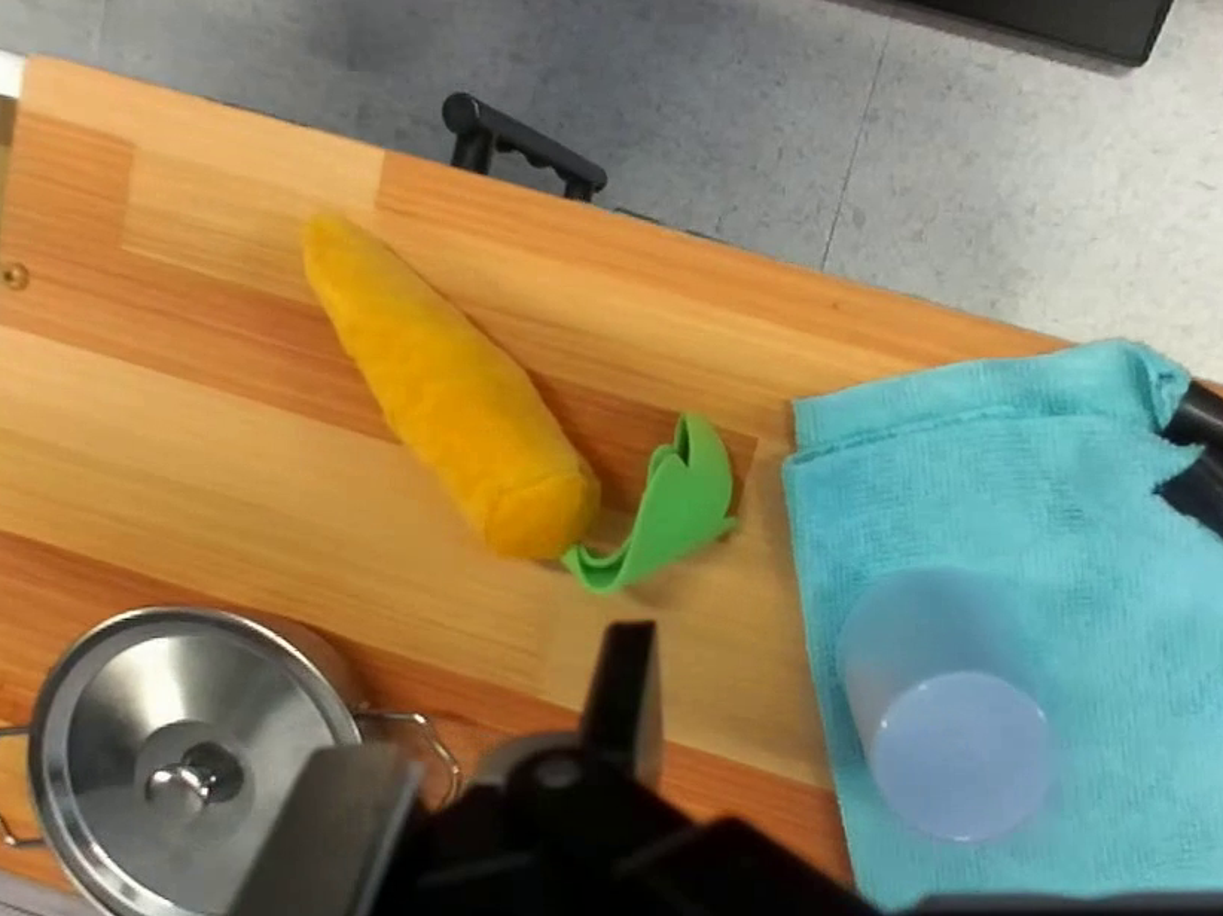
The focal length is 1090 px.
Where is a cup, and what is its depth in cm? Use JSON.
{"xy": [930, 644], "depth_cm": 24.3}
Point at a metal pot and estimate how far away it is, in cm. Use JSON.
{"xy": [189, 704], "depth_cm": 29.4}
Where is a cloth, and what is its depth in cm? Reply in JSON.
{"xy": [984, 466], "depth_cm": 28.2}
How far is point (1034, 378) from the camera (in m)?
0.274
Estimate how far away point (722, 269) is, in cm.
28.9
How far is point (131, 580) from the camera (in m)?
0.327
